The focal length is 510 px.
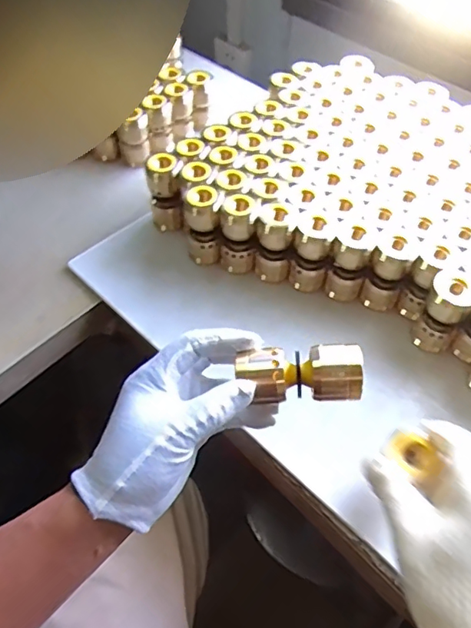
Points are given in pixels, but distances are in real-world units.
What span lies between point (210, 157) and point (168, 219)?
0.097 m

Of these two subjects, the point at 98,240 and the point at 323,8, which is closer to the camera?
the point at 98,240

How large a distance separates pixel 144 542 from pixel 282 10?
863 millimetres

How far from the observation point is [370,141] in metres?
0.615

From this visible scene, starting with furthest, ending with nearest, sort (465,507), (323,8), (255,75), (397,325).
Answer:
1. (255,75)
2. (323,8)
3. (397,325)
4. (465,507)

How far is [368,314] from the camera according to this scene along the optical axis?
0.579 metres

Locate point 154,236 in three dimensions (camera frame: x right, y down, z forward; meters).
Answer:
(-0.100, -0.096, 0.642)

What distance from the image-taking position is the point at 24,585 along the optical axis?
0.322 m

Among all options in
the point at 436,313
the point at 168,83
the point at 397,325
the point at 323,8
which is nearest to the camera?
the point at 436,313

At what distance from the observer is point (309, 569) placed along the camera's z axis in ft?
3.701

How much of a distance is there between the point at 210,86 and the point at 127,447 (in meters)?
0.596

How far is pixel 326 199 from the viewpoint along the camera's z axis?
21.99 inches

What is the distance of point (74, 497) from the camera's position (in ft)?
1.086

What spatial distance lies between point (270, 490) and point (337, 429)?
65.8 centimetres

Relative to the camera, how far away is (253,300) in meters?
0.604

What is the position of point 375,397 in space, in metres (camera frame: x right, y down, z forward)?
(0.145, 0.086, 0.522)

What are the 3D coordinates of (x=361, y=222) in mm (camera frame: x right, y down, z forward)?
(132, -96, 533)

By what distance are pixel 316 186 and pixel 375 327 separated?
171 millimetres

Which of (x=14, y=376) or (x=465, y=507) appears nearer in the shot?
(x=465, y=507)

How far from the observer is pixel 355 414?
1.715 ft

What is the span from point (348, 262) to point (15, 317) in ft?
1.194

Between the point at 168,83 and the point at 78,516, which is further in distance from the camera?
the point at 168,83

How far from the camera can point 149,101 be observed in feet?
2.283
